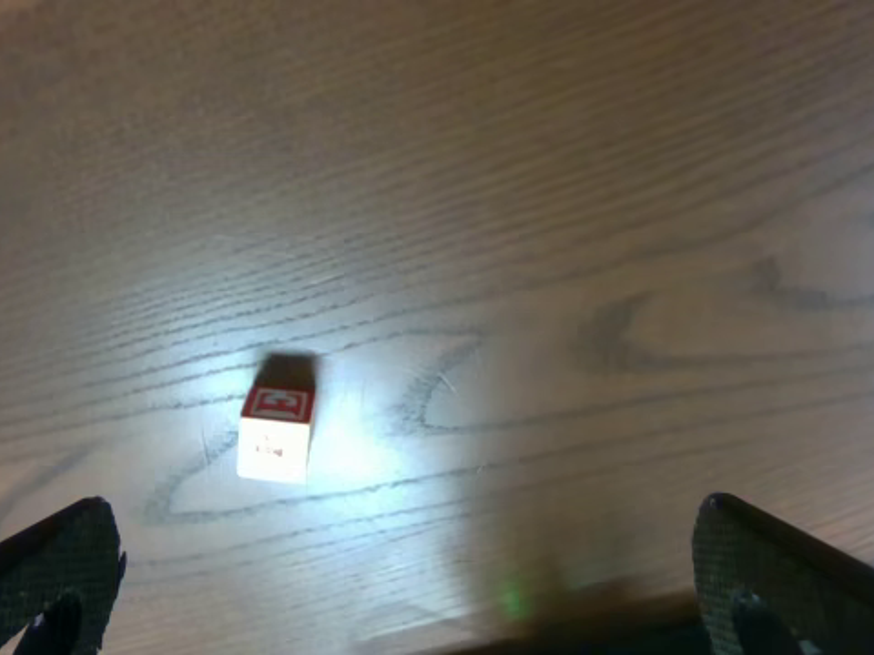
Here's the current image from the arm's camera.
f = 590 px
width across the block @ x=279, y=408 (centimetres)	3.0
